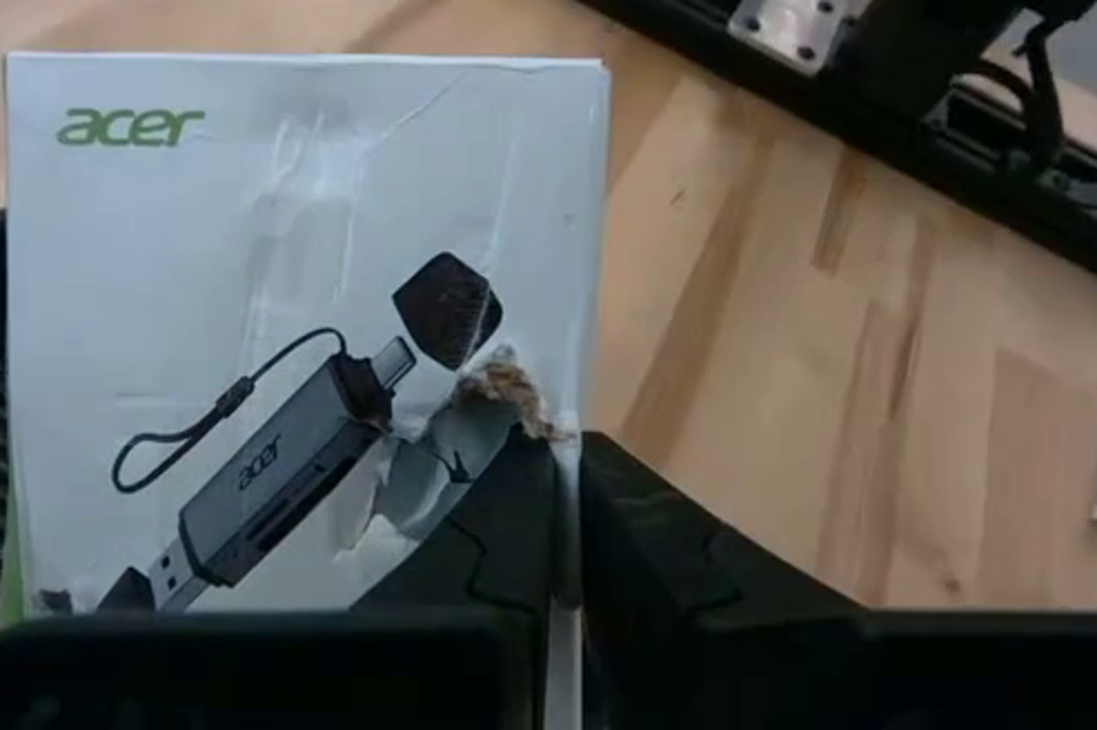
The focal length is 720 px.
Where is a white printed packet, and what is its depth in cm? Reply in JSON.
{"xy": [301, 310], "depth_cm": 10.6}
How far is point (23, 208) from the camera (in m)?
0.105
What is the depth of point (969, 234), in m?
0.362
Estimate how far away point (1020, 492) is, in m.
0.277
